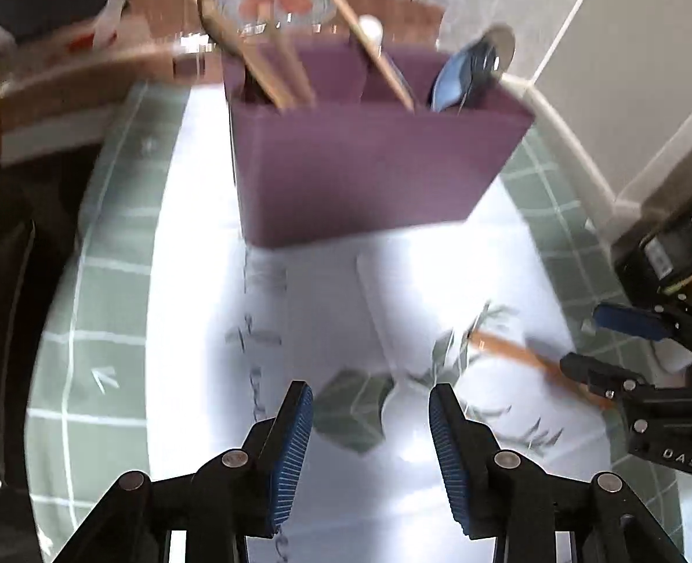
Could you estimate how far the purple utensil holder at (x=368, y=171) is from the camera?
19.2 cm
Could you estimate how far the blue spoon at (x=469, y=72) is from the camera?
20.9 cm
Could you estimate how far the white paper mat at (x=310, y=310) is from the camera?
21.5 cm
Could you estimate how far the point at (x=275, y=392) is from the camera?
18.7 cm
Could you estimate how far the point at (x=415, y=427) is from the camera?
18.9 cm
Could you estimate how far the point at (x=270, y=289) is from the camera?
21.7 cm
